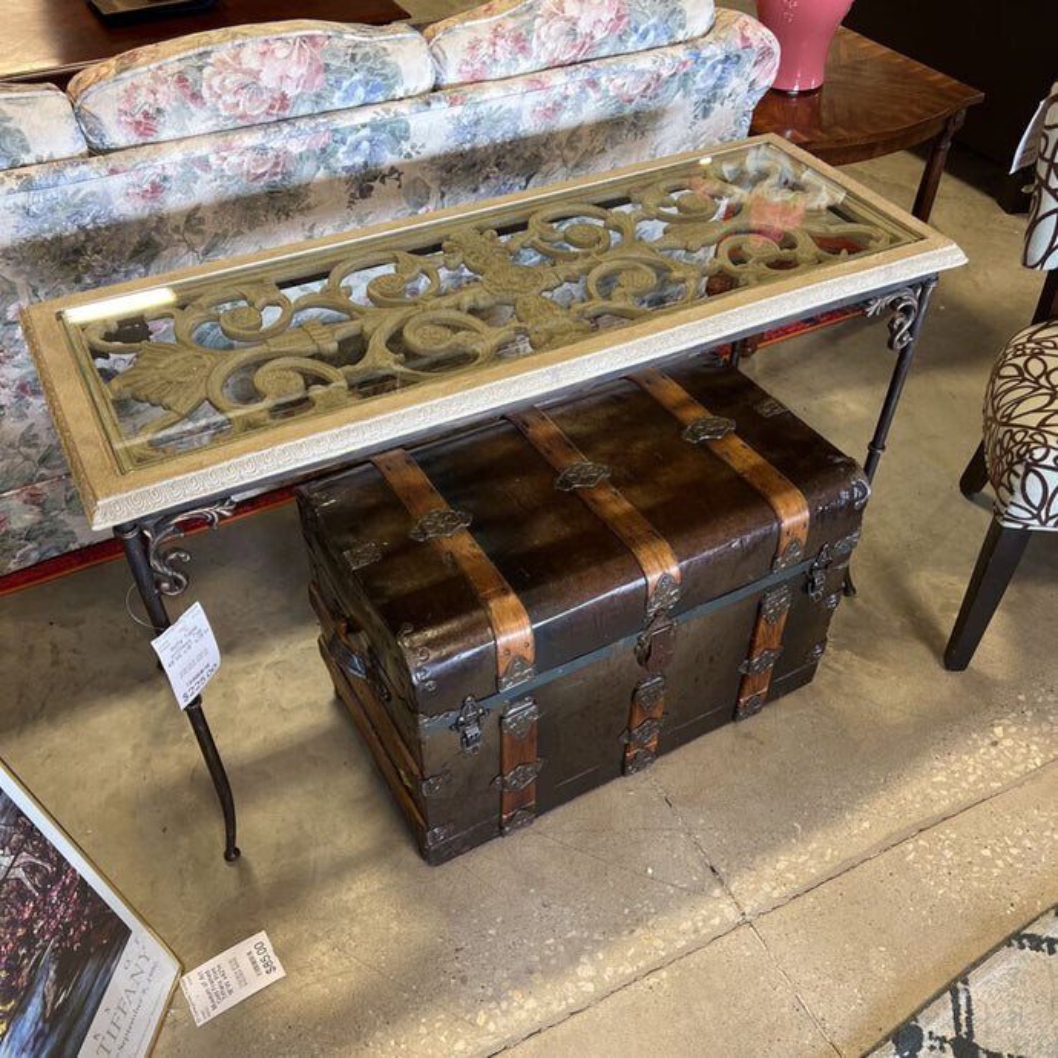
- Q: distance between the ornate scrollwork metal grille at pixel <454, 299> and the steamer trunk at pixel <574, 589> in m? A rough figure will do. Reply in plain English.
- A straight line from the ornate scrollwork metal grille at pixel <454, 299> to the steamer trunk at pixel <574, 589> would be 0.4m long.
- What's the actual width across the sofa table with glass top at pixel <453, 328> in m? A rough figure will do. Reply in plain English.
- The real width of the sofa table with glass top at pixel <453, 328> is roughly 1.1m.
- Along the viewing direction, how far away is the ornate scrollwork metal grille at pixel <454, 299> in m? A rough figure will do. Reply in plain English.
- The ornate scrollwork metal grille at pixel <454, 299> sits 1.9m from the camera.
- Depth reading at the sofa table with glass top at pixel <453, 328> in m? A rough figure will do. Reply in plain English.
- The sofa table with glass top at pixel <453, 328> has a depth from the camera of 1.9m.
